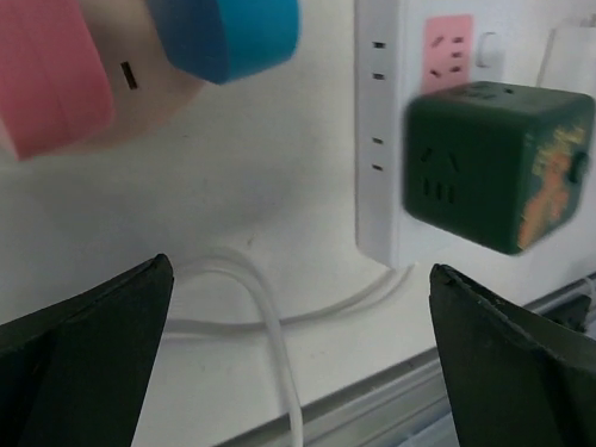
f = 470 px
which direction does the dark green cube adapter seen at column 498, row 153 need to be dragged to reach the pink adapter seen at column 18, row 49, right or left? Answer in JSON. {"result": "left"}
Which way, left or right, should the white plug be dragged across the image to reach the pink adapter seen at column 18, row 49? Answer in JSON. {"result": "left"}
If a person carried the dark green cube adapter seen at column 498, row 153 to the pink adapter seen at column 18, row 49, would they be moving it farther from the camera or closer to the camera? Answer in JSON. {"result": "closer"}
